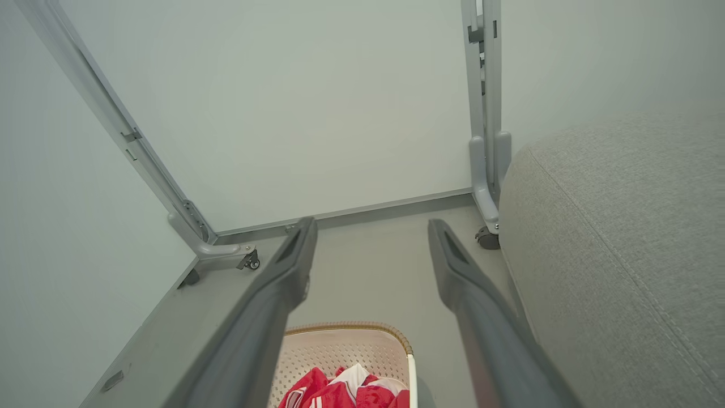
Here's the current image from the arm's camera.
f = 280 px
From the viewpoint of this photo, the clothing at (342,391) is forty-six centimetres away.
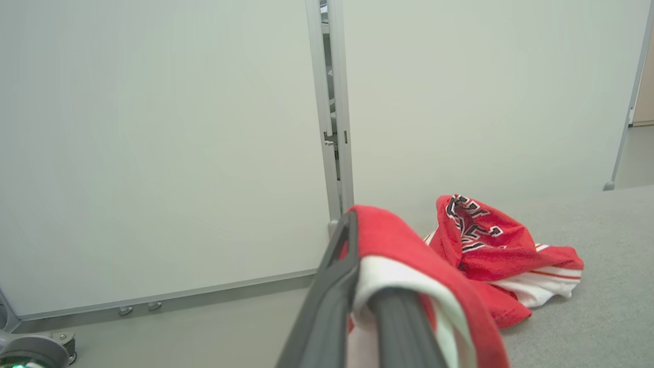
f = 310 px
From the viewpoint of this photo, the jersey at (501,259) is thirty-four centimetres away.
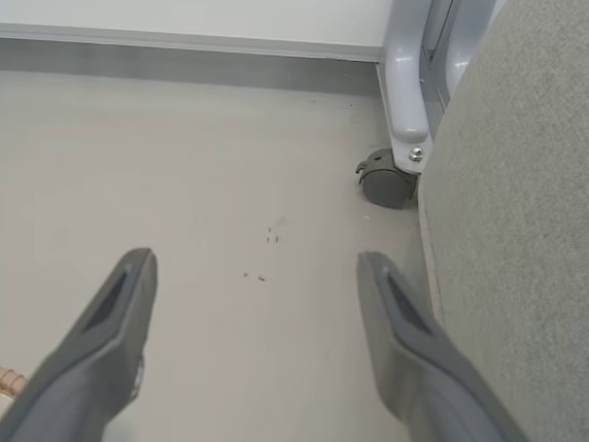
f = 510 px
From the viewpoint of this photo, the spot at pixel (337,436) is thirty-eight centimetres away.
